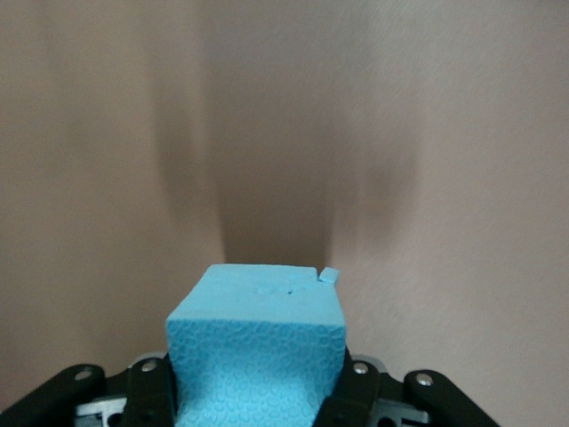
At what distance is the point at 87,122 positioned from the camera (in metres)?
0.21

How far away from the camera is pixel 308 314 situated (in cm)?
11.2

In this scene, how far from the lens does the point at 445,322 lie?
190 millimetres

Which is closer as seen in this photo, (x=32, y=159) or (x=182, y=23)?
(x=182, y=23)

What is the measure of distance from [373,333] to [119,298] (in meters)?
0.17

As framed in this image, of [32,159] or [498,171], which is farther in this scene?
[32,159]

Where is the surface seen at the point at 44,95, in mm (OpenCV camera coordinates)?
(-151, -76, 213)

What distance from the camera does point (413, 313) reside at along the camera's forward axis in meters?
0.19

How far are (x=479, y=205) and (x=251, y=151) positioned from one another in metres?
0.12

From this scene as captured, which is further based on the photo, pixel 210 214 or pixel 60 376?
pixel 210 214

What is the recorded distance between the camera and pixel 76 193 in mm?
222

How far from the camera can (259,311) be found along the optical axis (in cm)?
11.3

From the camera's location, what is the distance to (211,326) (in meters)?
0.11

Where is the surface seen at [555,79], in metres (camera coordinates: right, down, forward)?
(0.125, -0.064, 0.160)

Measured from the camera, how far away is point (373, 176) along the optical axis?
0.603 ft

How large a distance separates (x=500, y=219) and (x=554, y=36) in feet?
0.28

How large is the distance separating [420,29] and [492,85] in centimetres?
4.4
